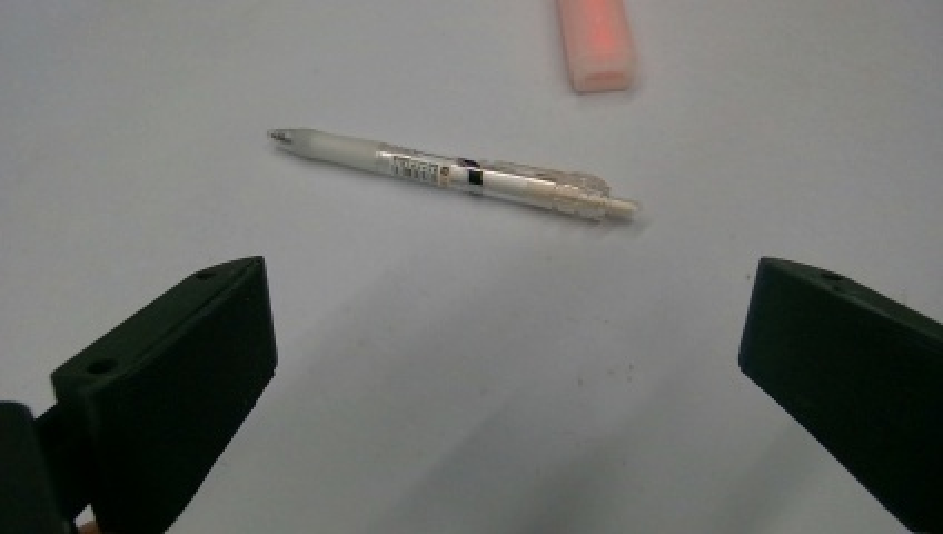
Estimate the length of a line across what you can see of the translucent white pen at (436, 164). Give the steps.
Actual span ≈ 14.8 cm
Edges: (275, 129), (638, 208)
Span in the image = sqrt((638 - 275)^2 + (208 - 129)^2) = 371 px
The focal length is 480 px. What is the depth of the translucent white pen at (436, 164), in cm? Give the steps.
Depth = focal length * actual span / span in the image = 480 * 14.8 / 371 = 19.1 cm
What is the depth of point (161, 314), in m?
0.07
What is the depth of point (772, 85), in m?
0.19
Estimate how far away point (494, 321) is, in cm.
15.5
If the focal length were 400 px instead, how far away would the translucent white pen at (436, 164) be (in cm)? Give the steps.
Depth = focal length * actual span / span in the image = 400 * 14.8 / 371 = 16.0 cm
